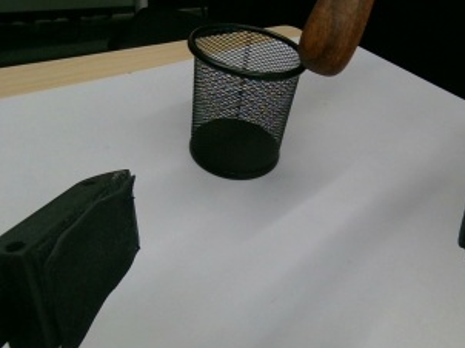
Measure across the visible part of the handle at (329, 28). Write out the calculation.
Physical span: about 3.0 cm
Edge pixels: (307, 20), (360, 41)
Span in pixels = sqrt((360 - 307)^2 + (41 - 20)^2) = 57 px
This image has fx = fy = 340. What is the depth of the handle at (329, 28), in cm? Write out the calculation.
Depth = focal length * physical span / span in pixels = 340 * 3.0 / 57 = 17.9 cm
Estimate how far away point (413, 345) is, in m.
0.211
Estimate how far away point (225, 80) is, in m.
0.228
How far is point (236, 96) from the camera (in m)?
0.235
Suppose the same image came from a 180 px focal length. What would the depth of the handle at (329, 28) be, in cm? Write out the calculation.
Depth = focal length * physical span / span in pixels = 180 * 3.0 / 57 = 9.5 cm
